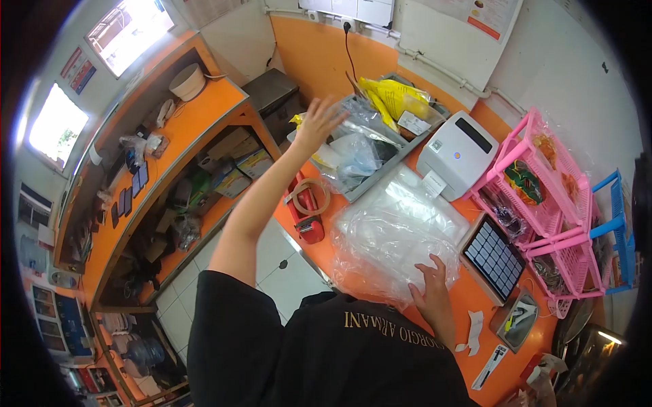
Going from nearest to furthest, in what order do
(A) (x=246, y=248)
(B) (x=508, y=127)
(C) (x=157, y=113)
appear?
(A) (x=246, y=248)
(B) (x=508, y=127)
(C) (x=157, y=113)

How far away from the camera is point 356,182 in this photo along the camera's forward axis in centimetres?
53.2

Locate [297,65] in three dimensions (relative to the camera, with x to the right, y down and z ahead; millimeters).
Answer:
(-253, -1063, 1317)

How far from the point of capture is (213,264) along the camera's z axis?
0.832 ft

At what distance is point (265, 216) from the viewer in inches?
13.96

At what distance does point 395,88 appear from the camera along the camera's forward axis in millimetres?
535

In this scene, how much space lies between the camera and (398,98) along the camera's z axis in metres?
0.525

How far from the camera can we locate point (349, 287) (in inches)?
19.41

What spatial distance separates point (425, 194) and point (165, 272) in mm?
1989

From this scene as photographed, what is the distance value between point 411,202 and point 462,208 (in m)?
0.193

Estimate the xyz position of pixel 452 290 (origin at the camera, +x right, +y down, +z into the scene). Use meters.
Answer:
(0.352, 0.248, 0.487)

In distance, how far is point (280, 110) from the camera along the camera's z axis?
56.81 inches

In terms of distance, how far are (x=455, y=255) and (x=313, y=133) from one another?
0.435 metres

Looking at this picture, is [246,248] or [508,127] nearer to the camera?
[246,248]

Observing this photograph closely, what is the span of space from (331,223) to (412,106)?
1.359 ft

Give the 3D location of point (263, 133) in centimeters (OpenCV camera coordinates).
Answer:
(-37.4, -39.7, 106.8)

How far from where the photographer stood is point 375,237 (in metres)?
0.554

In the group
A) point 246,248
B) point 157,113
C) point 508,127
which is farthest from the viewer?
point 157,113

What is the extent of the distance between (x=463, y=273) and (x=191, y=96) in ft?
4.929

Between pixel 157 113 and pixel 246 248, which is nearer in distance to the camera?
pixel 246 248

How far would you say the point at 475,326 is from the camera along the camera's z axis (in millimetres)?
435

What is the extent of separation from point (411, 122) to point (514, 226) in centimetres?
45.8
